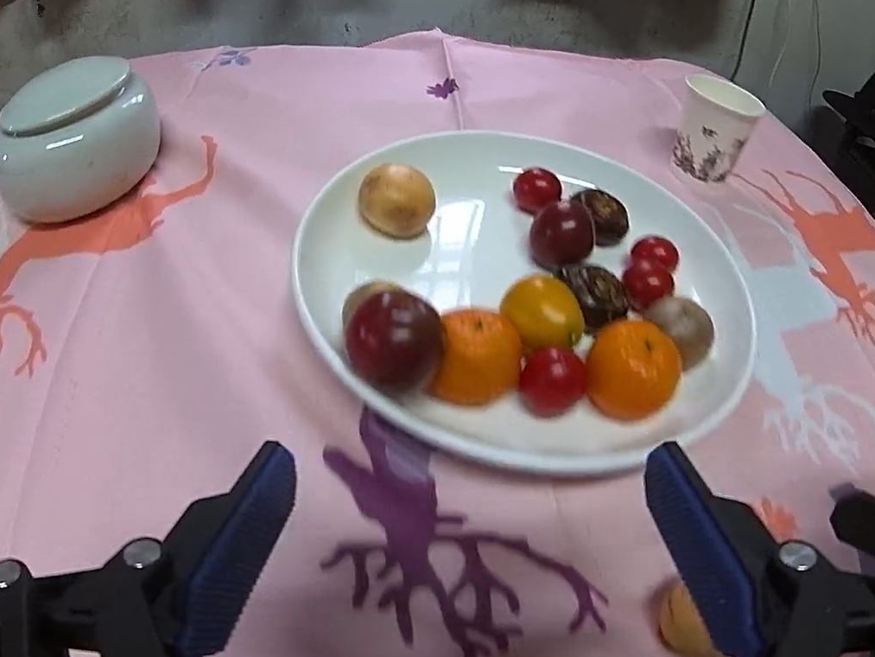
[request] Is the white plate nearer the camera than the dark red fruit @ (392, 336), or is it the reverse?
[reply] the dark red fruit
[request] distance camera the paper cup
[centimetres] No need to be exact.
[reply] 37 cm
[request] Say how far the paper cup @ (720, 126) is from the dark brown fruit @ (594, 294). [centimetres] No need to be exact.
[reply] 21 cm
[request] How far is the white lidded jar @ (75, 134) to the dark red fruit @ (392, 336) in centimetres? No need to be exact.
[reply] 26 cm
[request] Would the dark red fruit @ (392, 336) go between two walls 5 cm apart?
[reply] yes
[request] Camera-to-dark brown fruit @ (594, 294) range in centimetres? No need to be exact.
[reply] 27 cm
